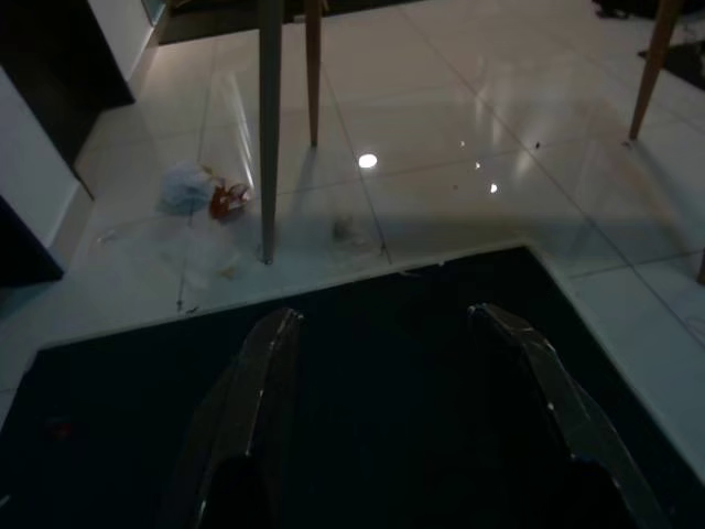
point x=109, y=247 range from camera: 4 feet
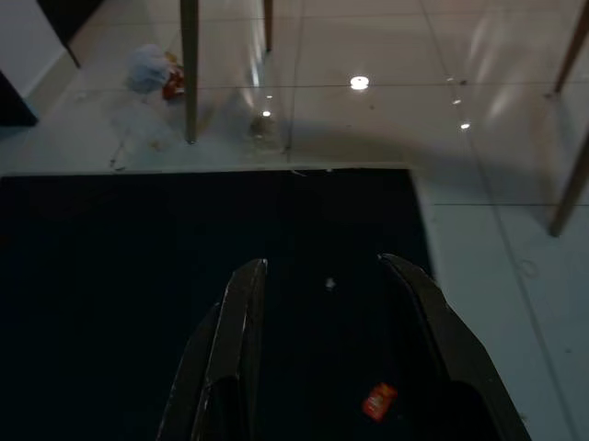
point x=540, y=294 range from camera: 3 feet
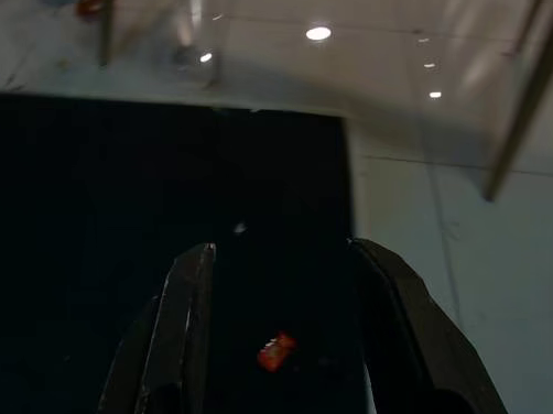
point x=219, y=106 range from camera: 4 feet
